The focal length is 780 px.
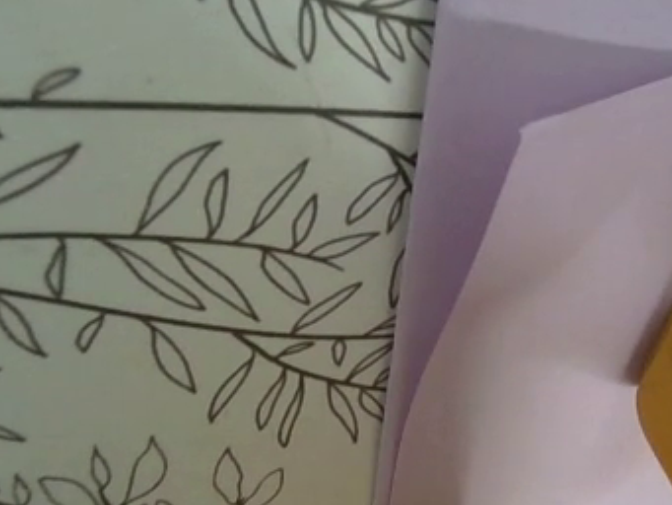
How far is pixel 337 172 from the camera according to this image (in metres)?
0.06

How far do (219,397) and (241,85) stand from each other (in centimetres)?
2.7

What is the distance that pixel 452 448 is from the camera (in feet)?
0.27

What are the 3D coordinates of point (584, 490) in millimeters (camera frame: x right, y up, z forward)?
(32, -31, 96)

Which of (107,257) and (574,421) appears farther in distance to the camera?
(574,421)

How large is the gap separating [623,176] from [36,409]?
0.06 m

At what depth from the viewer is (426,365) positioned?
0.07 m

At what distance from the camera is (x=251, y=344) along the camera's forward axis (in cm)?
6.6

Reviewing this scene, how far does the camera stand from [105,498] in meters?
0.07

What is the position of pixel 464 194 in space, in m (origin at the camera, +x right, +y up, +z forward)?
(0.011, 0.005, 0.067)

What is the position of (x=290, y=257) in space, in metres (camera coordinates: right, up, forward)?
(-0.003, 0.000, 0.063)

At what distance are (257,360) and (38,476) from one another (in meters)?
0.02

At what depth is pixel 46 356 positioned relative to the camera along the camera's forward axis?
0.06 meters

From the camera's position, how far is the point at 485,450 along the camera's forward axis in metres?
0.08

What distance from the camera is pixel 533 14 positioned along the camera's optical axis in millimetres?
62

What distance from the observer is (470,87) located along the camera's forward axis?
0.06 metres

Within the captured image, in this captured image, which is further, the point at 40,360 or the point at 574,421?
the point at 574,421

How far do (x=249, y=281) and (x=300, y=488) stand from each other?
2.4 cm

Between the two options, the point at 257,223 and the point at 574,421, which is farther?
the point at 574,421

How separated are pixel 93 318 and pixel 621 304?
5.4 centimetres

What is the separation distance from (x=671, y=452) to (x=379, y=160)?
0.05 meters
